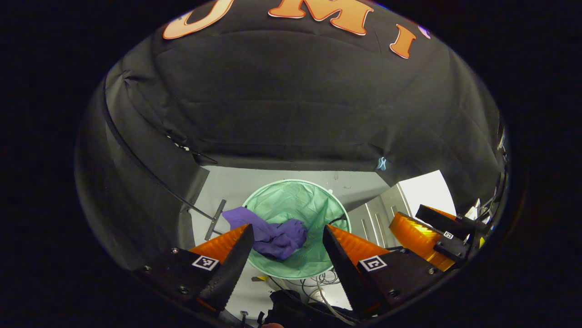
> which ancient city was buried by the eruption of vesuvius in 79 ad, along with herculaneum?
pompeii
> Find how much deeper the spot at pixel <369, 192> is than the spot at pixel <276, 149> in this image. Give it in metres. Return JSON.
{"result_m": 0.274}
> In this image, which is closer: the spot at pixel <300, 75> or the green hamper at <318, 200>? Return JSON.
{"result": "spot at pixel <300, 75>"}
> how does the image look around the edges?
it's a fisheye-style view that fades to black around the edges.
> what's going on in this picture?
a gripper with orange and black fingers is held over a round green container with purple fabric in it, with dark material and big orange letters behind.
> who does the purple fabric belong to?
the photo can't tell you who owns it.
